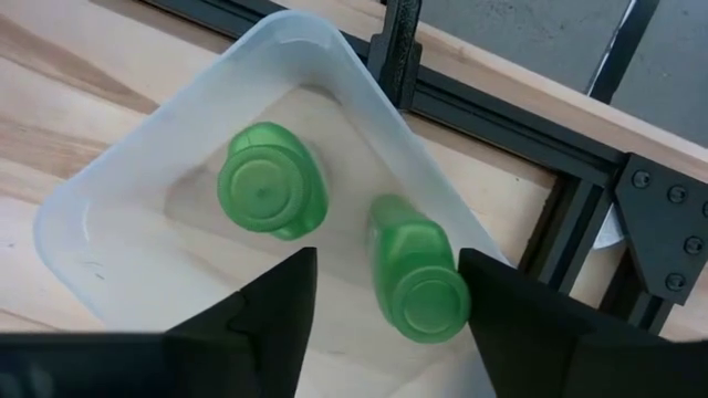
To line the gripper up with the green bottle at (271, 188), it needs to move 3.1 centimeters left.
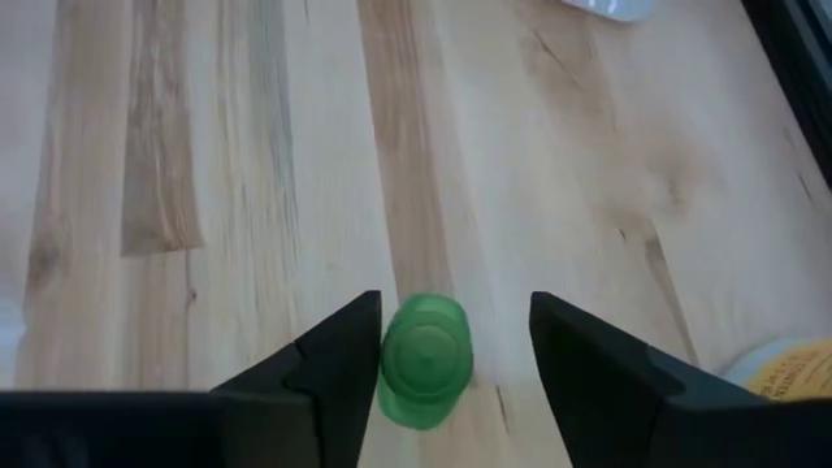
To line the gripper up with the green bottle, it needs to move 0.9 centimeters left.
